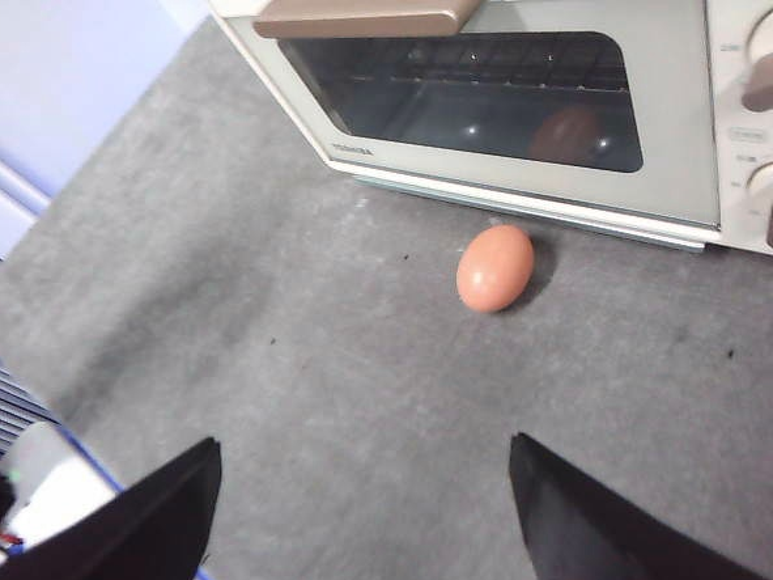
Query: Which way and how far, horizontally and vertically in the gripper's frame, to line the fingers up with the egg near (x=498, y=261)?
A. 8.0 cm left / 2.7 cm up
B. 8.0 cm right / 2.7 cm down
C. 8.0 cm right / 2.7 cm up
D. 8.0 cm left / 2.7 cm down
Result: B. 8.0 cm right / 2.7 cm down
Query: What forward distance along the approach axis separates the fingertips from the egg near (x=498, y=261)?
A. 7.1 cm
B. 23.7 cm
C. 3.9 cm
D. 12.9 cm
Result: B. 23.7 cm
